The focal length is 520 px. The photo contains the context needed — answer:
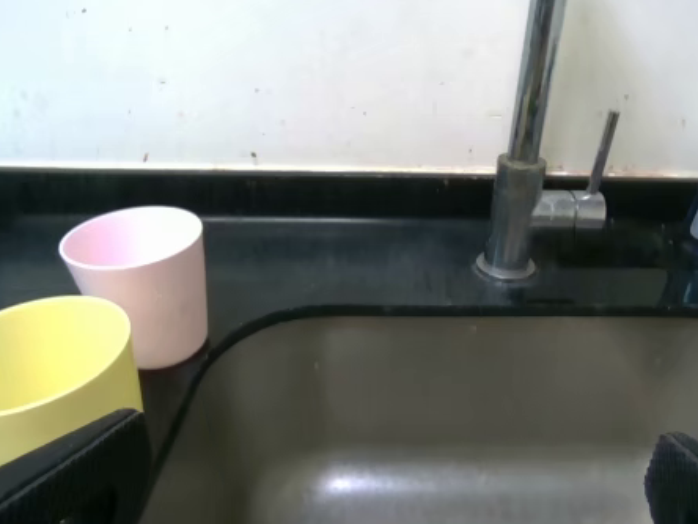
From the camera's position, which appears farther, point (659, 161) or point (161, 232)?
point (659, 161)

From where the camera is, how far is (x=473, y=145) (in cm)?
48.6

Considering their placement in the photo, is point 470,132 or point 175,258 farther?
point 470,132

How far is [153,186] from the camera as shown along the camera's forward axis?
1.667 ft

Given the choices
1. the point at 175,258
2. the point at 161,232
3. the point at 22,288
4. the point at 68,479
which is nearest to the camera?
the point at 68,479

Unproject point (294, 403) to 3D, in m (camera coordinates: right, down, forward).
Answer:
(-0.043, 0.114, 0.419)

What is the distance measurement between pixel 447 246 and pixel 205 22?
28.3 cm

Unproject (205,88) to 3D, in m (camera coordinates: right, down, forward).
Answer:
(-0.127, -0.154, 0.475)

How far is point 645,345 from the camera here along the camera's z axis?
1.295 feet

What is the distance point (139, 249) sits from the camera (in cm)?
34.0

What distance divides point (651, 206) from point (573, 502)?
11.67 inches

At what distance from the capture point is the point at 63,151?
0.512m

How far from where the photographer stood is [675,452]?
0.276 ft

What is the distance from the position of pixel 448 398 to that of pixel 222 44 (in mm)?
359

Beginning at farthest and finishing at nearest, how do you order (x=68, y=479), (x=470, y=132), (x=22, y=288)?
(x=470, y=132) → (x=22, y=288) → (x=68, y=479)

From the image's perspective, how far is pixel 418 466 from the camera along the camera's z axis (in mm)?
450

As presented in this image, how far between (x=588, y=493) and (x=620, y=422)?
69mm

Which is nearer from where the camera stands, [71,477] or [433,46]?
[71,477]

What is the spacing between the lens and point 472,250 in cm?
46.3

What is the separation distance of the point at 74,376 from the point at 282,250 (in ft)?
0.747

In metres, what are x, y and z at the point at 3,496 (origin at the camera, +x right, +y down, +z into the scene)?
(-0.043, 0.029, 0.067)

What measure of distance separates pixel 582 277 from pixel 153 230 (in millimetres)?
334

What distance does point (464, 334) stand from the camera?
1.310ft
